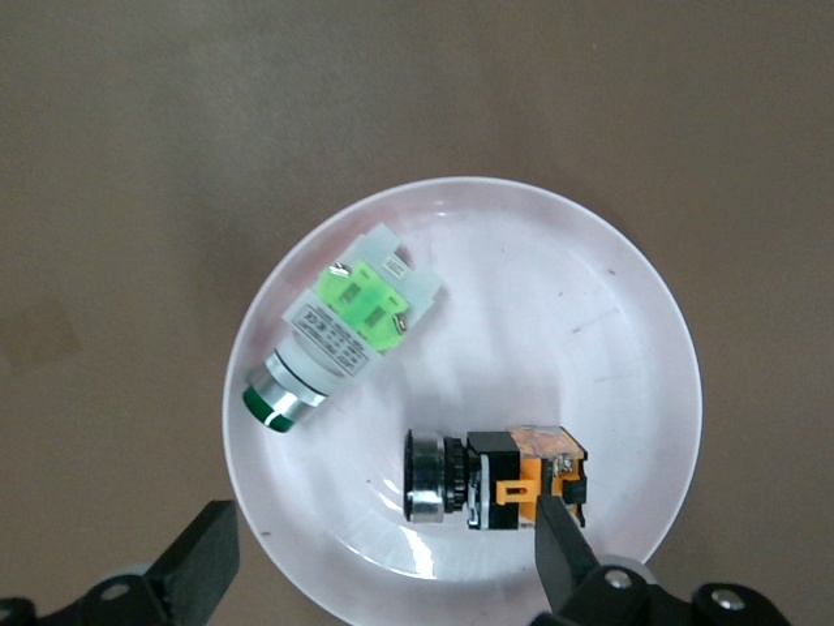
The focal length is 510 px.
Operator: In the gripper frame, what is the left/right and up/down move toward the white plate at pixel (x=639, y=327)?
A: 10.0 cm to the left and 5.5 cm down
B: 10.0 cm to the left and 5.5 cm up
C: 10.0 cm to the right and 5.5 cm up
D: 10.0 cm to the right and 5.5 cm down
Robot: C
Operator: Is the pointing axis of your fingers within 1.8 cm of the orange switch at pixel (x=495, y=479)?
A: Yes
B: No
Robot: B
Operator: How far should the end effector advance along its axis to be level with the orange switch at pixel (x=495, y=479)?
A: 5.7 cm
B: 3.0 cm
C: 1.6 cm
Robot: C
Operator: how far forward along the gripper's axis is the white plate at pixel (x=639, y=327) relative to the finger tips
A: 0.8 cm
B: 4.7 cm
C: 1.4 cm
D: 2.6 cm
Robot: B
